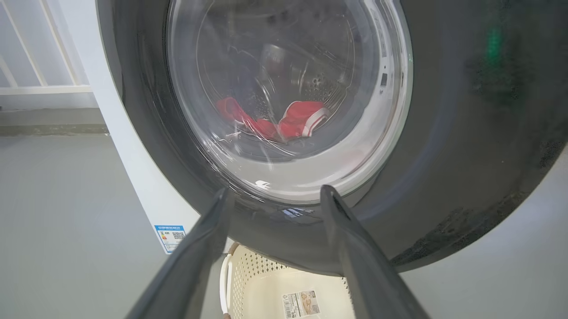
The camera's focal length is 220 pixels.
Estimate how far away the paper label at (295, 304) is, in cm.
44.6
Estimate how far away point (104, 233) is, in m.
0.580
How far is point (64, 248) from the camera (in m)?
0.531
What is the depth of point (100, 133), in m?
1.008
